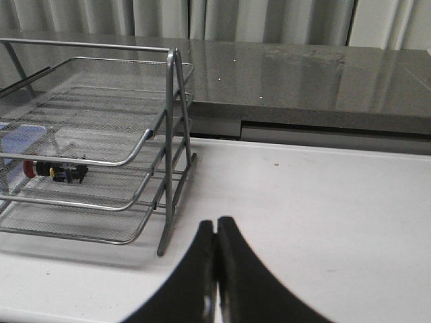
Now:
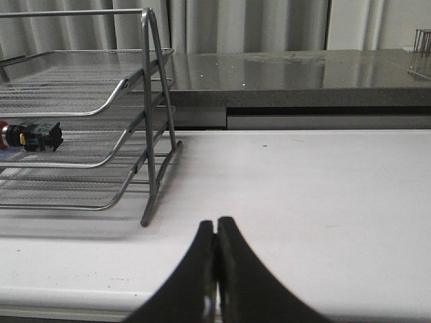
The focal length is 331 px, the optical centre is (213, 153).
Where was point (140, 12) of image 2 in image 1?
[166, 52]
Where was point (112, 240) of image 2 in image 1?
[131, 269]
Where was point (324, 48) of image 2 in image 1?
[346, 41]
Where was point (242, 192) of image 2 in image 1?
[252, 222]
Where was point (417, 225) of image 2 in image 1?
[411, 275]
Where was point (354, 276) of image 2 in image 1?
out of view
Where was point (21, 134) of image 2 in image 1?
[51, 169]
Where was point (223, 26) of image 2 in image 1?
[244, 13]
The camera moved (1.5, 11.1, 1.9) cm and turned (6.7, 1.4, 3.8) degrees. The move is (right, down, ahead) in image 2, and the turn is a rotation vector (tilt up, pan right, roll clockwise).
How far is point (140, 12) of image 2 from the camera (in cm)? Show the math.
In image 1: (166, 52)
Lens distortion: small
With the camera's turn undone = (166, 52) rotated by (-6.7, -1.4, -3.8) degrees = (154, 96)
Shift in y = 96 - 12 = 84 px
Pixels from centre = 96 - 153 = -57 px
Depth = (focal length × move down - pixels from centre × move ahead) / shift = (331 × 11.1 - (-57) × 1.9) / 84 = (3674.1 - (-108.3)) / 84 = 3782.4 / 84 = 45.0 cm
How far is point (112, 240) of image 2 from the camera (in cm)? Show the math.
In image 1: (131, 269)
Lens distortion: small
With the camera's turn undone = (131, 269) rotated by (-6.7, -1.4, -3.8) degrees = (128, 321)
Shift in y = 321 - 240 = 81 px
Pixels from centre = 321 - 153 = 168 px
Depth = (focal length × move down - pixels from centre × move ahead) / shift = (331 × 11.1 - 168 × 1.9) / 81 = (3674.1 - 319.2) / 81 = 3354.9 / 81 = 41.4 cm
